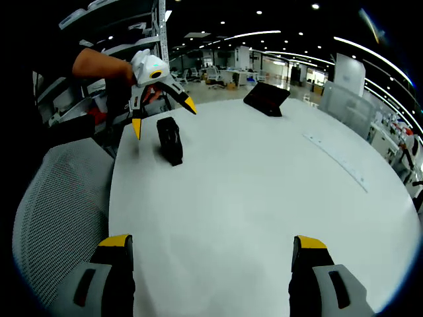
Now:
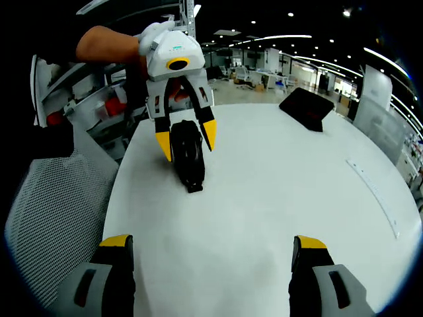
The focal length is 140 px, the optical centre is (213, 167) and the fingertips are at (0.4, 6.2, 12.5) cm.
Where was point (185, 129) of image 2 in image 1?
[167, 121]
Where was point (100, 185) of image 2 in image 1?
[98, 185]
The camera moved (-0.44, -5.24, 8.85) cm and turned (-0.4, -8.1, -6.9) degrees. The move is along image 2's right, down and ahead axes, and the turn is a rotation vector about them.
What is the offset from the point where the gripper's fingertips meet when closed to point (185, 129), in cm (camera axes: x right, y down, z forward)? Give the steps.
Same point in image 1: (167, 121)
Lens distortion: too large to triangulate
Depth by eye ~ 21.0 cm
Right of the camera ~ -4.4 cm
Down from the camera ~ -6.0 cm
Offset = (right, down, depth) - fingertips = (-4.4, -6.0, 21.0) - (0.4, 6.2, 12.5) = (-4.8, -12.2, 8.5) cm
Between the fingers? no
